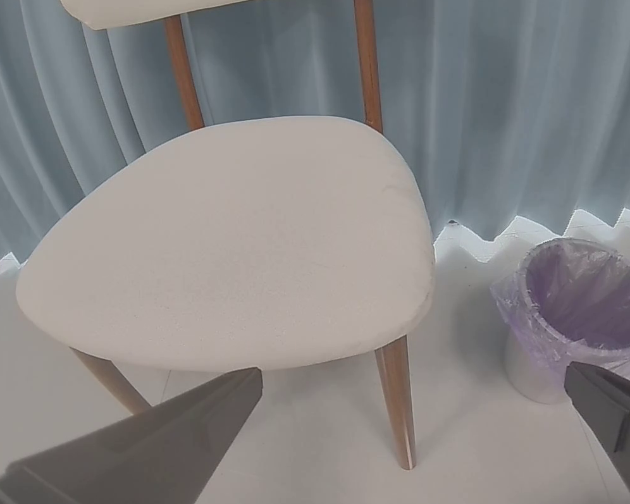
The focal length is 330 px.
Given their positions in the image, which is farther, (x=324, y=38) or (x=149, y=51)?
(x=149, y=51)

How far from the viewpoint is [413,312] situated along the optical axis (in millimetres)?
210

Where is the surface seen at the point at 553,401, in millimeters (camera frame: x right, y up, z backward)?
(419, -297, -479)

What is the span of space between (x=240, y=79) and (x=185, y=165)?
281mm

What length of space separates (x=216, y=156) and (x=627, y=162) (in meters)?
0.96

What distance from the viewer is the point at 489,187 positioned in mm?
683

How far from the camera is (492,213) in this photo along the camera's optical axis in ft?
2.36

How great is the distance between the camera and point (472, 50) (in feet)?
1.75

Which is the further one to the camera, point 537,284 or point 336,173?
point 537,284

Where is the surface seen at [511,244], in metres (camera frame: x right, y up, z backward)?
(0.537, 0.011, -0.800)

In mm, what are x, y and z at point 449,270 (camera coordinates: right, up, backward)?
(338, -54, -792)

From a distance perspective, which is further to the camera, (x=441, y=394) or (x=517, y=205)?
(x=517, y=205)

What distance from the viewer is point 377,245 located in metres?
0.24

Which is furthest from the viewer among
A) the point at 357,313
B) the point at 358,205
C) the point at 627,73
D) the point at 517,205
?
the point at 517,205

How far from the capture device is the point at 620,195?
648 millimetres

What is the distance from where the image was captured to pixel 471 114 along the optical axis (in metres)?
0.62

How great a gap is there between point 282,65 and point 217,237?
447mm

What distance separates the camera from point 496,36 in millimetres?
471

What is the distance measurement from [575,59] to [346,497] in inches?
37.70

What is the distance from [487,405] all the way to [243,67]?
0.79 metres

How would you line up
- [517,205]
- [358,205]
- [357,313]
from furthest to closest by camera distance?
1. [517,205]
2. [358,205]
3. [357,313]

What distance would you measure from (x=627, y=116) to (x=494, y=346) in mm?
681

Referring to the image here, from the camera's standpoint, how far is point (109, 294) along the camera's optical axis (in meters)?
0.27
